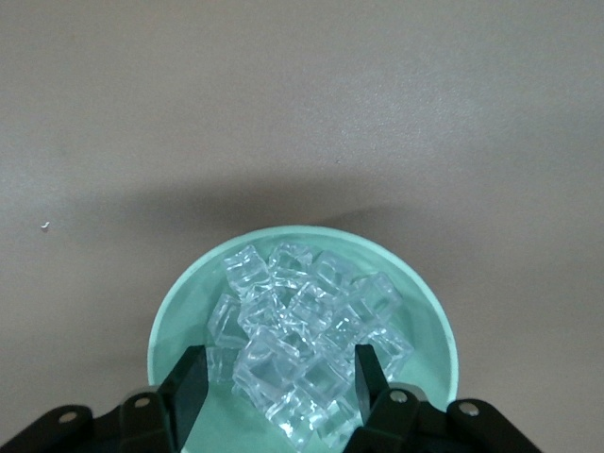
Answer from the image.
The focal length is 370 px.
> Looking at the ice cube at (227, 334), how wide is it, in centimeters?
1.6 centimeters
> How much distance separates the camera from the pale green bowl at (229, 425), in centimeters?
19.0 centimeters
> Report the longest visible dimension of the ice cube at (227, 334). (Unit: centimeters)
2.7 centimeters
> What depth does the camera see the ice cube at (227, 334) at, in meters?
0.187 meters
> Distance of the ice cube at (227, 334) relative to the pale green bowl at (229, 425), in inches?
1.9 inches
